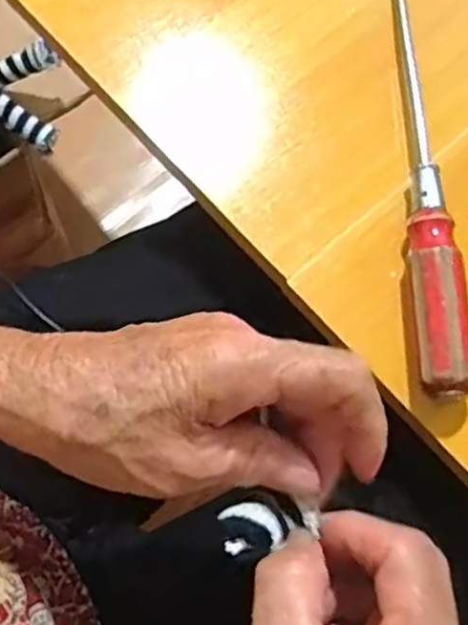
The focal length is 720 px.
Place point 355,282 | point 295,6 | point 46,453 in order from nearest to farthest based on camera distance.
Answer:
point 46,453 → point 355,282 → point 295,6

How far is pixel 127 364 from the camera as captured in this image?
0.247 metres

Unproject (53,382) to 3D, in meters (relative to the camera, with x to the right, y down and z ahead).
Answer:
(-0.062, 0.024, 0.243)

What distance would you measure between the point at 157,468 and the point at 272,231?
14.5cm

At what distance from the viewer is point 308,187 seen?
1.160ft

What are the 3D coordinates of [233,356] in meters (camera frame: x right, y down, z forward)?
(0.000, 0.015, 0.243)

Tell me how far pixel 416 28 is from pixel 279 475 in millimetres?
264

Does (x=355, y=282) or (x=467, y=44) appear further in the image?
(x=467, y=44)

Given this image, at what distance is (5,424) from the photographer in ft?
0.805

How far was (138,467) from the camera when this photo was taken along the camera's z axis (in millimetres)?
241

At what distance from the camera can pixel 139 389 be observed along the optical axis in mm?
241

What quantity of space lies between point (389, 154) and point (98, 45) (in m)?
0.161

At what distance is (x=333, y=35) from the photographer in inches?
15.01

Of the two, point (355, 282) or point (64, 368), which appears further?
point (355, 282)

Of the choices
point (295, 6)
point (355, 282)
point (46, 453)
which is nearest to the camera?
point (46, 453)

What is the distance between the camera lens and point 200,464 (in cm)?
24.8

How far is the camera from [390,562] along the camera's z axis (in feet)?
0.799

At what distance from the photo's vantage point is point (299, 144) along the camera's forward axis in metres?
0.360

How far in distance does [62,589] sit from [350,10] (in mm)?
325

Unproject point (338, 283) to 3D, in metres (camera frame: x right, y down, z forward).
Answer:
(0.048, -0.014, 0.339)

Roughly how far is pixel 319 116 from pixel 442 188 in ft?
0.233

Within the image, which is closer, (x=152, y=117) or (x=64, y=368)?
(x=64, y=368)

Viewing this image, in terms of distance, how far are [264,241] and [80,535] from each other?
0.194m
